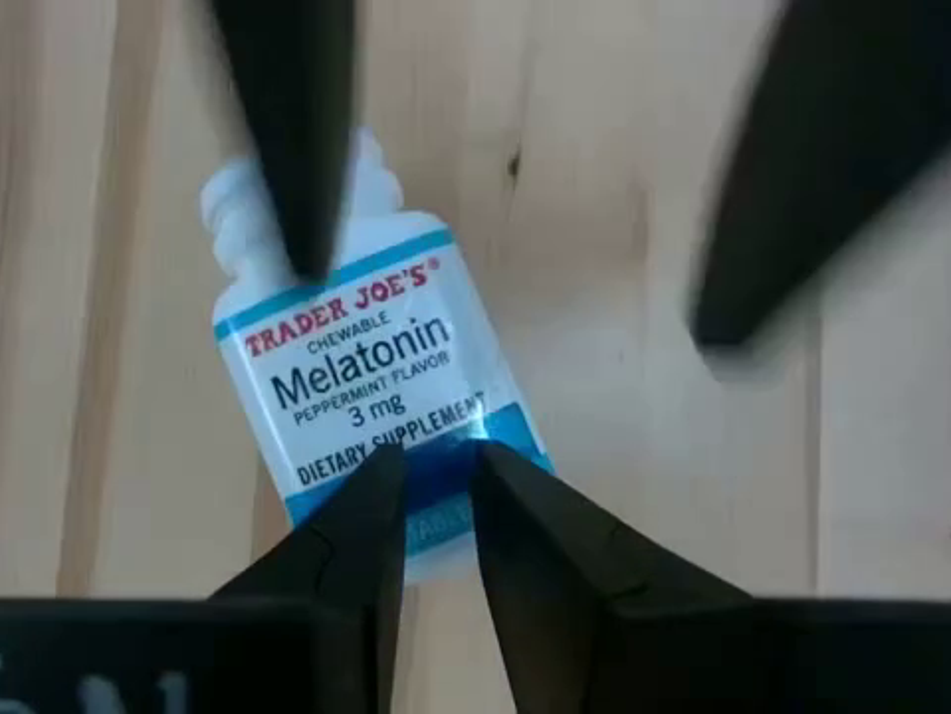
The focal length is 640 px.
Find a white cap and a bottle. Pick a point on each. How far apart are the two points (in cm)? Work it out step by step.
White cap: pixel (238, 219), depth ~ 11.7 cm
Bottle: pixel (361, 356), depth ~ 11.1 cm
Difference across the image ~ 3.4 cm
Depth difference = 11.7 - 11.1 = 0.6 cm
Total distance = sqrt(difference across the image**2 + depth difference**2) = sqrt(3.4**2 + 0.6**2) = 3.5 cm
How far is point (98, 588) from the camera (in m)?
0.14
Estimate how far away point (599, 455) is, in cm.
15.0
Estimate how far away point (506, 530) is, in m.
0.08
